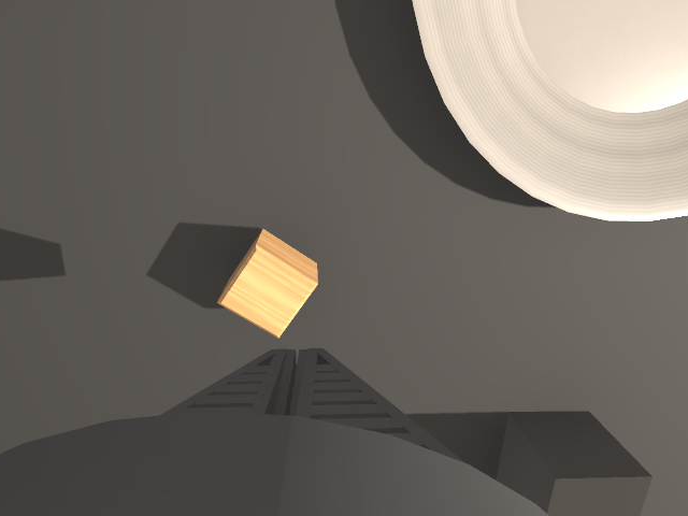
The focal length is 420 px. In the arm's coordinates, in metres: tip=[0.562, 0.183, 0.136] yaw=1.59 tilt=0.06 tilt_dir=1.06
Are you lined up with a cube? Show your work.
Cube: at (270, 284)
Spot straight below the gripper: (301, 296)
Gap right in the image ≈ -0.012 m
Gap up in the image ≈ 0.005 m
Image right, in the arm's axes = (cos(yaw), sin(yaw)) = (cos(1.59), sin(1.59)) = (-0.019, 1.000)
Image up, in the arm's axes = (-sin(yaw), cos(yaw)) = (-1.000, -0.019)
Move = gap right * image right + gap up * image up = -0.012 * (-0.019, 1.000) + 0.005 * (-1.000, -0.019) = (-0.005, -0.012) m
New position = tip + move = (0.562, 0.183) + (-0.005, -0.012) = (0.557, 0.171) m
Distance to move = sqrt((-0.005)^2 + (-0.012)^2) = 0.013 m
Lined up (within 0.02 m)? 0.013 < 0.02, so yes
